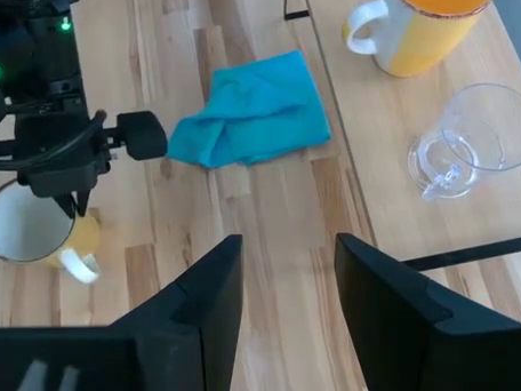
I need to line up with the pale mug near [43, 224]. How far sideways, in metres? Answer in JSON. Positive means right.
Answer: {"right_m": -0.235}
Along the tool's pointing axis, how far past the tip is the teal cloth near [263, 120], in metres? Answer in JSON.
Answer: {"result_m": 0.424}
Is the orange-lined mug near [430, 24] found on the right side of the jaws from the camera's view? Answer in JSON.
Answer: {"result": true}
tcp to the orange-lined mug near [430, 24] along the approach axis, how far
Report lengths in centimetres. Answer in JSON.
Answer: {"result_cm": 22.7}
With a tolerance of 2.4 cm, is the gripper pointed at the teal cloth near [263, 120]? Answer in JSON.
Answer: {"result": false}
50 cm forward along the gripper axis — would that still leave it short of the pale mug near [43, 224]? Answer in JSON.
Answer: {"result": false}
